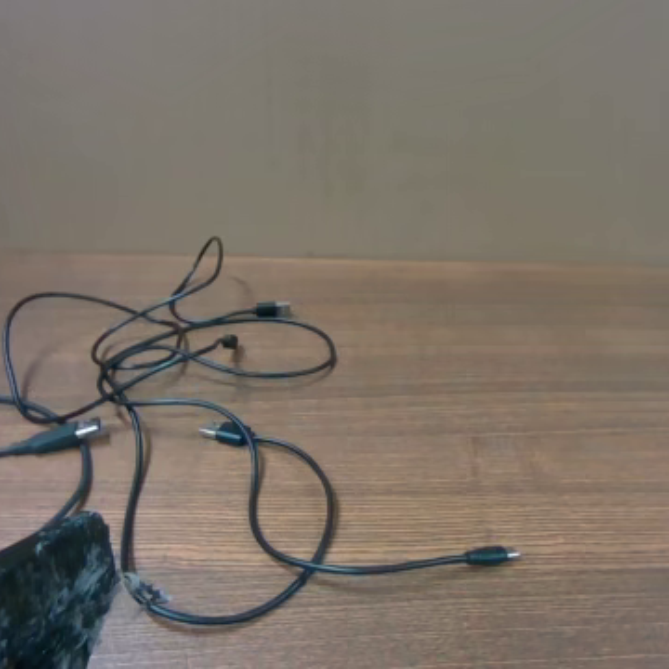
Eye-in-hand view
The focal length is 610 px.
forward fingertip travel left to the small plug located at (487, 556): 5.8 inches
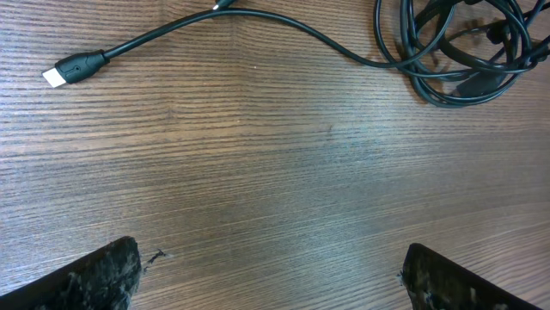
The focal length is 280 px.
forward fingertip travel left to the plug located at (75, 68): 2.2 inches
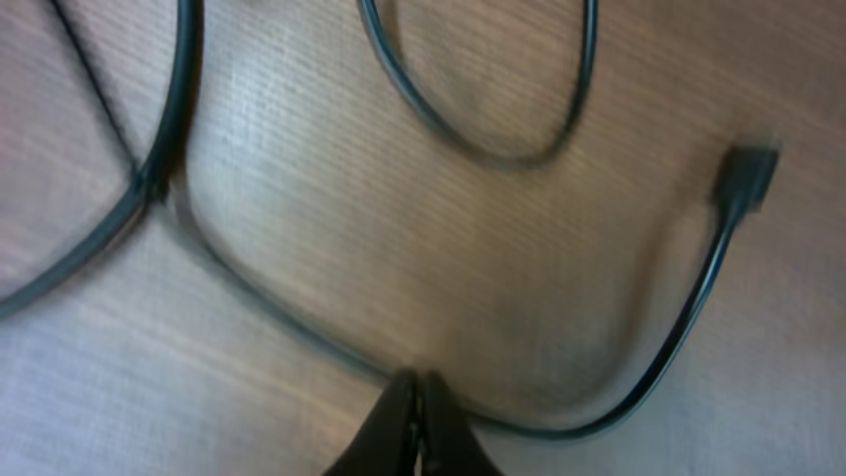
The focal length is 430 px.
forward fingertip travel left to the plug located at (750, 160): 1.6 inches
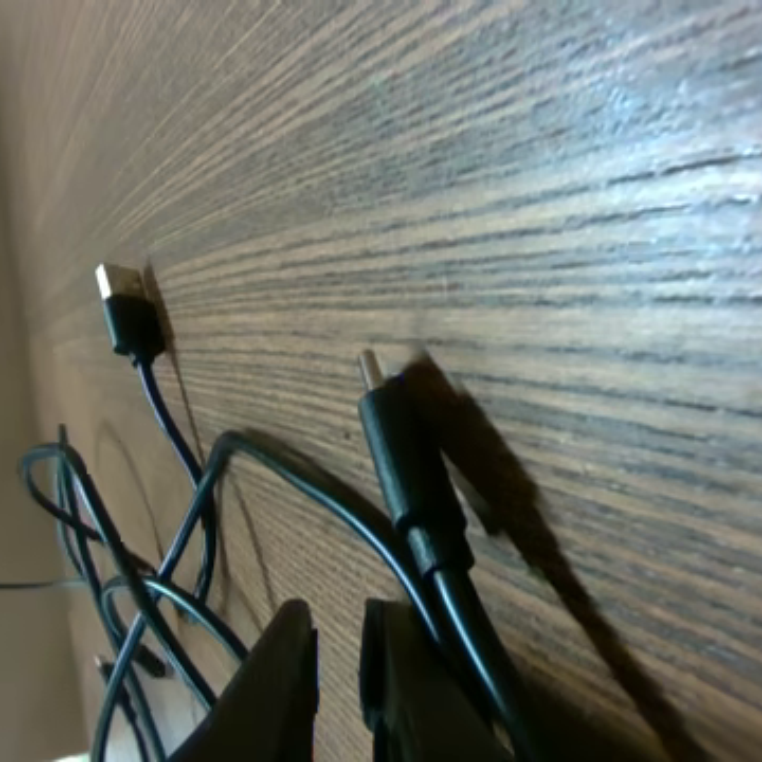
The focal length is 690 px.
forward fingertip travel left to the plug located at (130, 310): 4.2 inches
